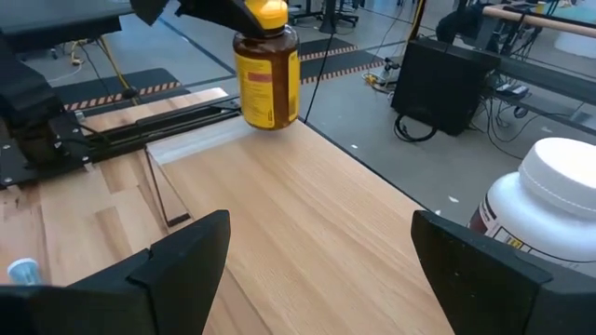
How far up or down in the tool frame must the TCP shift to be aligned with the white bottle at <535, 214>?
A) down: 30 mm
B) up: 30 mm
A
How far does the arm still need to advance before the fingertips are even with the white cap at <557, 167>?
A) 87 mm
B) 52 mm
B
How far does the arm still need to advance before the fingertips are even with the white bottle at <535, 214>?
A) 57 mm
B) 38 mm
A
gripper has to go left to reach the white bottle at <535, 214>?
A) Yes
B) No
B
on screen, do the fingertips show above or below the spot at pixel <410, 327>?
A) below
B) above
B
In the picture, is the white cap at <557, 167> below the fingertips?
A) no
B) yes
A
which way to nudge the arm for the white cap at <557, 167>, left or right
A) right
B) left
A
